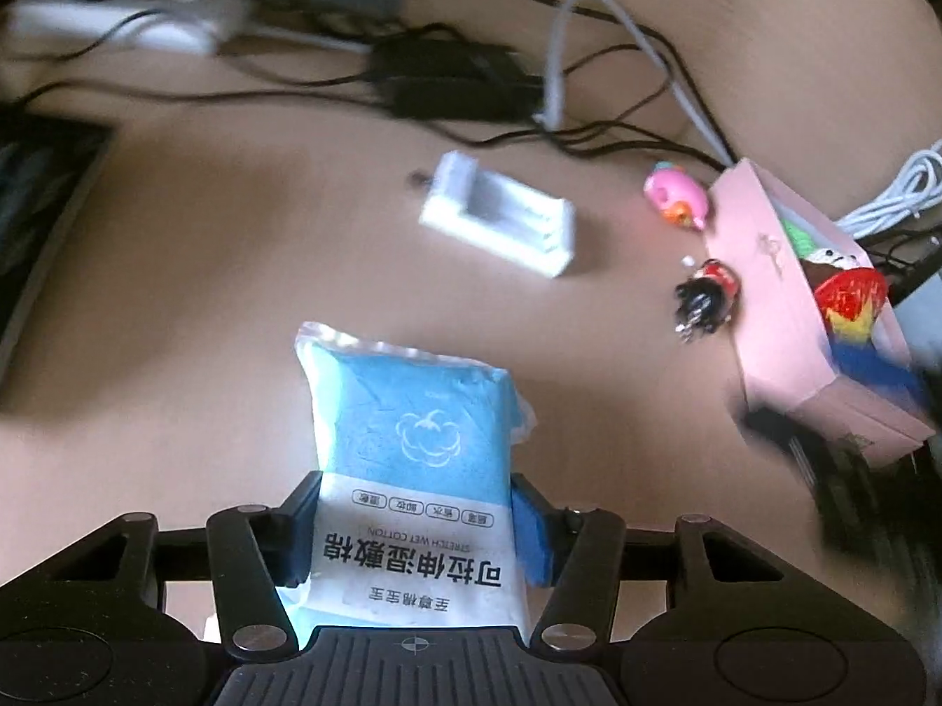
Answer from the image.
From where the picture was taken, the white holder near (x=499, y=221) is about 260mm away.
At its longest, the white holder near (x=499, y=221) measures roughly 81mm.
